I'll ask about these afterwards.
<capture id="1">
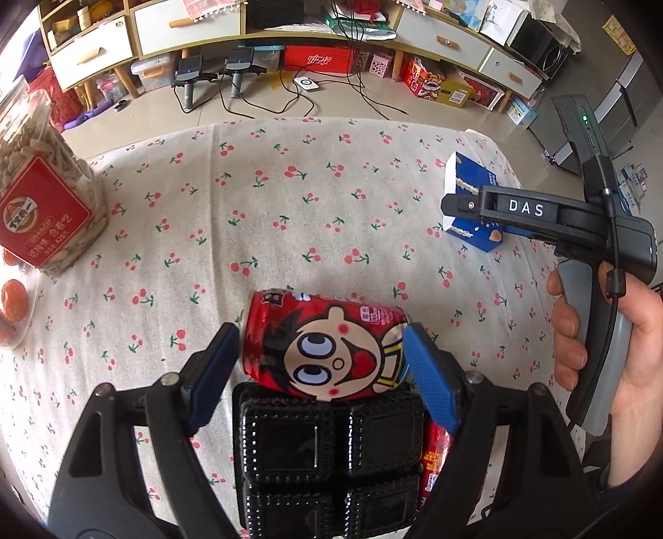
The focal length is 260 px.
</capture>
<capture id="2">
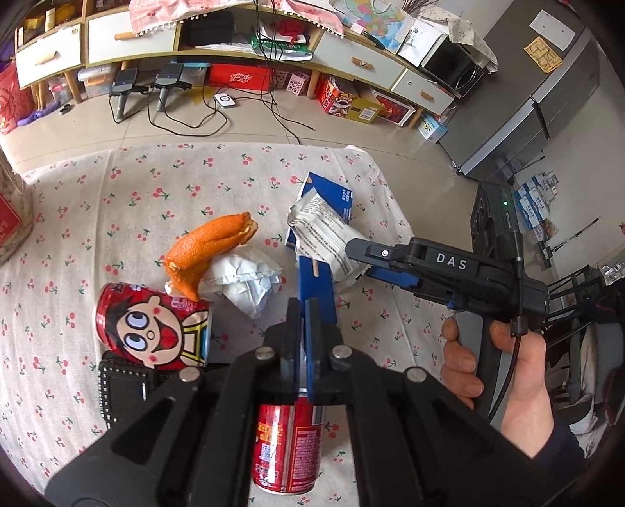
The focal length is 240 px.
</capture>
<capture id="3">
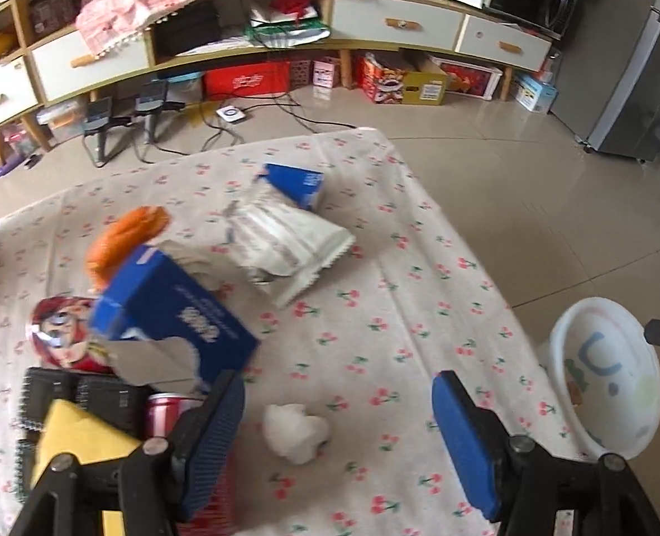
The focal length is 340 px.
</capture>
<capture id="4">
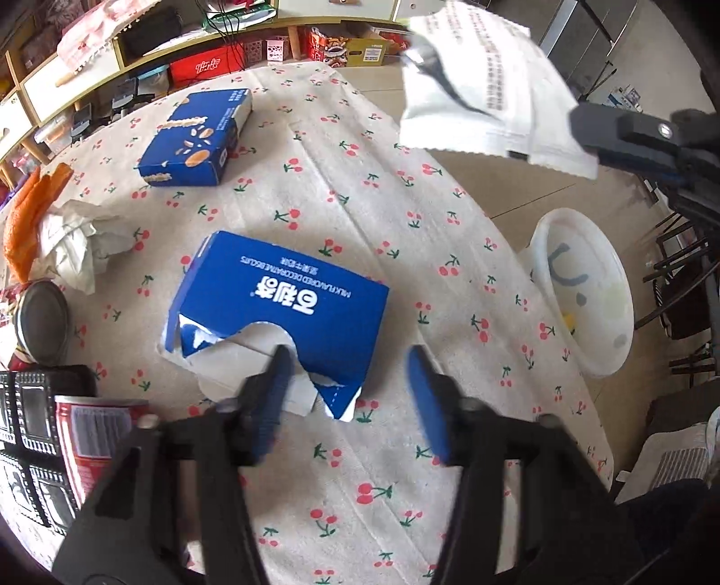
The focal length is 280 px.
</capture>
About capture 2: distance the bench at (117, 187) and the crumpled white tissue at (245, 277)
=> I get 177 millimeters.
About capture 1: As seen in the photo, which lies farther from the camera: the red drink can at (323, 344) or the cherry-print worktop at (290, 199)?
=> The cherry-print worktop, I'd say.
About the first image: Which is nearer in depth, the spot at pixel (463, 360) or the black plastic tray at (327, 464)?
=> The black plastic tray at (327, 464).
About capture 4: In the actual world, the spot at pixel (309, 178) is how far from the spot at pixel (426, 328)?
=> Estimated: 117 millimeters.
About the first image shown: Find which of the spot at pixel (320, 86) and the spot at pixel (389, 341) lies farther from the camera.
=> Farther: the spot at pixel (320, 86)
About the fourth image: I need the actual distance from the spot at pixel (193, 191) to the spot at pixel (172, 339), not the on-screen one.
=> Roughly 99 millimeters.
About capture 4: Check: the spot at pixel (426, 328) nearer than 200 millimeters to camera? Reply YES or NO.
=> YES
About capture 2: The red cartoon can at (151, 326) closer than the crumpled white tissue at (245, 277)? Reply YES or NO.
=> YES
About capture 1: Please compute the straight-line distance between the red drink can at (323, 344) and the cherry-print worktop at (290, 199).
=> Straight line: 120 millimeters.
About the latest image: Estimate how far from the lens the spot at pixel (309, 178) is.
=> Roughly 170 millimeters.
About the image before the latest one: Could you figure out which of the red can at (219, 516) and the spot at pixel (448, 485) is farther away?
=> The spot at pixel (448, 485) lies farther out.
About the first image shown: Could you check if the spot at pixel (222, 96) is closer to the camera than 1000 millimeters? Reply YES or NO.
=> YES
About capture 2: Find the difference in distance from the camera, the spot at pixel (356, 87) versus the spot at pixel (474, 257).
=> By about 1001 millimeters.
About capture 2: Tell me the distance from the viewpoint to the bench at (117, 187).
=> It's roughly 192 millimeters from the lens.
